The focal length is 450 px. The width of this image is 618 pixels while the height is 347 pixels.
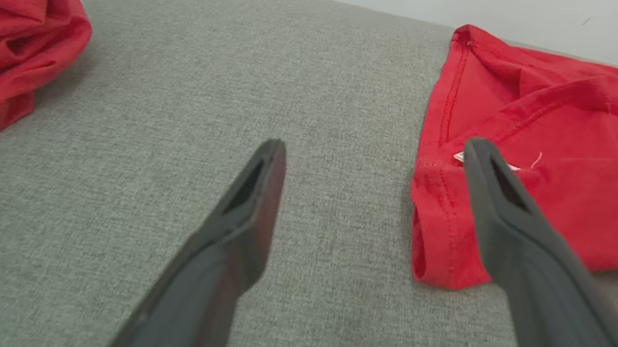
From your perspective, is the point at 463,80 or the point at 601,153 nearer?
the point at 601,153

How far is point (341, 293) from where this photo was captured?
19.3 centimetres

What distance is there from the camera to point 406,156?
24.7 cm

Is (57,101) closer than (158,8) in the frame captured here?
Yes

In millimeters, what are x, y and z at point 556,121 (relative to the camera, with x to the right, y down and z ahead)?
(149, -30, 255)

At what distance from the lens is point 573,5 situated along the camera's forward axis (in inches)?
21.25

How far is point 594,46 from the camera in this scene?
1.865 ft

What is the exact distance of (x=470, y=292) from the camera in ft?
0.641

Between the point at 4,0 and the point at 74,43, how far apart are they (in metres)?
0.039

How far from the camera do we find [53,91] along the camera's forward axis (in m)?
0.260

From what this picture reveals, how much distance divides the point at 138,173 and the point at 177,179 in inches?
0.72

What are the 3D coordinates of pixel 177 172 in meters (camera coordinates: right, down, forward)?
(-0.062, -0.002, 0.227)

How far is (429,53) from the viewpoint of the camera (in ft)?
1.143

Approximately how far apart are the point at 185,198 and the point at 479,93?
19.5 centimetres

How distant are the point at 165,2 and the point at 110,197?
0.215m

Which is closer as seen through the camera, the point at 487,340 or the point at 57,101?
the point at 487,340

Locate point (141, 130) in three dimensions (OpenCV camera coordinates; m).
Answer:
(-0.086, -0.023, 0.243)

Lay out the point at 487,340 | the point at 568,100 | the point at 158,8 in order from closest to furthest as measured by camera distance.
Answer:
the point at 487,340 → the point at 568,100 → the point at 158,8

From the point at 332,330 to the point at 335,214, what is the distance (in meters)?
0.053

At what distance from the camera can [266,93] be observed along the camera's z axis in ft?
0.905

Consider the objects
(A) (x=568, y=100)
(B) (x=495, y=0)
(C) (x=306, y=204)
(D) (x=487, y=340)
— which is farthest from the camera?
(B) (x=495, y=0)

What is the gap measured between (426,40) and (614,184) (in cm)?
20.4

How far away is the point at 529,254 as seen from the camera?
7.4 cm
